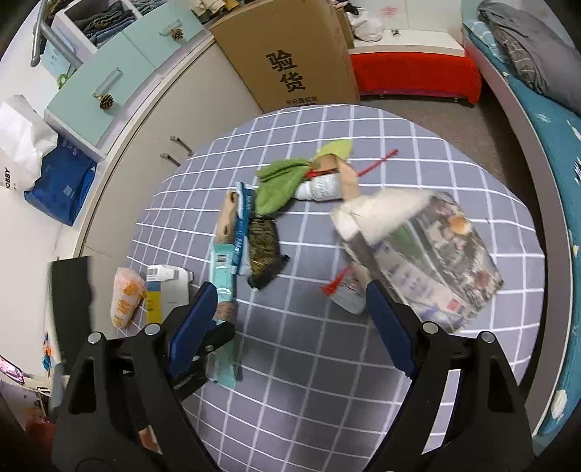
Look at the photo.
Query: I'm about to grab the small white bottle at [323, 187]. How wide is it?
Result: 2.4 cm
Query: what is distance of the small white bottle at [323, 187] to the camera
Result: 20.9 cm
